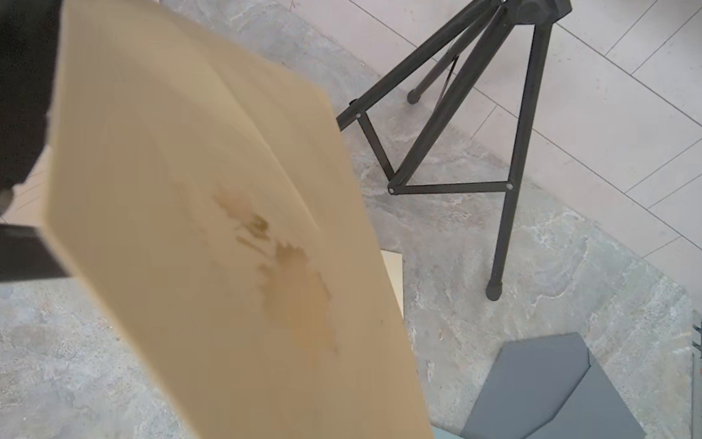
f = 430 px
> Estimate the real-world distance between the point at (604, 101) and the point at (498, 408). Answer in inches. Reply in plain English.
In the real scene, the point at (604, 101) and the point at (498, 408) are separated by 14.8 in, point to point.
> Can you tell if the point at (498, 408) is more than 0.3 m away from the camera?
Yes
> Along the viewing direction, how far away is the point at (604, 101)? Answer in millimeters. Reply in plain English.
The point at (604, 101) appears at a camera distance of 542 mm.
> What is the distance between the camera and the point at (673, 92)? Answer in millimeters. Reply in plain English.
Relative to the camera, the point at (673, 92) sits at a depth of 500 mm.
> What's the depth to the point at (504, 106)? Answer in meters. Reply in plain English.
The camera sees the point at (504, 106) at a depth of 0.608 m.
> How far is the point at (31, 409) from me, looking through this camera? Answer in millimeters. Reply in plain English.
The depth of the point at (31, 409) is 348 mm.
